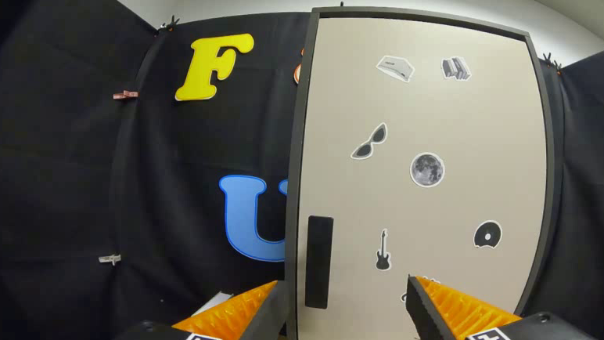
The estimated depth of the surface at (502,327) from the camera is 54 millimeters.
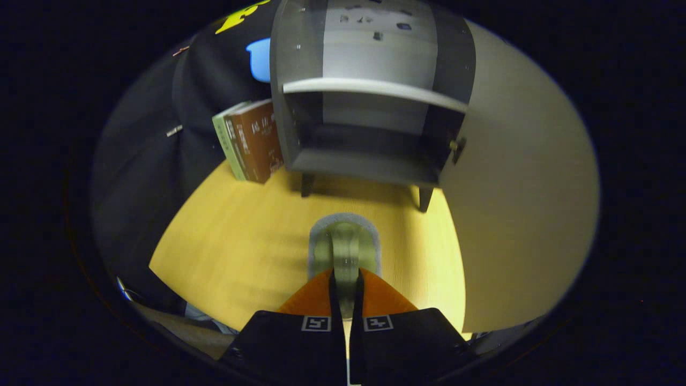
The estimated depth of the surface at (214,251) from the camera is 338 millimeters.
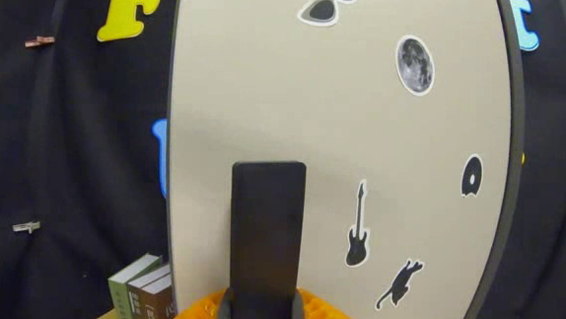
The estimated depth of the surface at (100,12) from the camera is 731 millimeters.
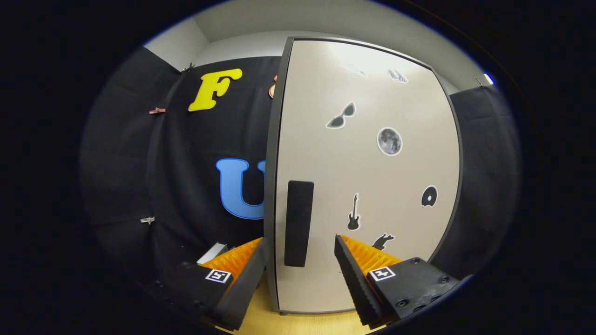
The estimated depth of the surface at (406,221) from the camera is 192 millimeters.
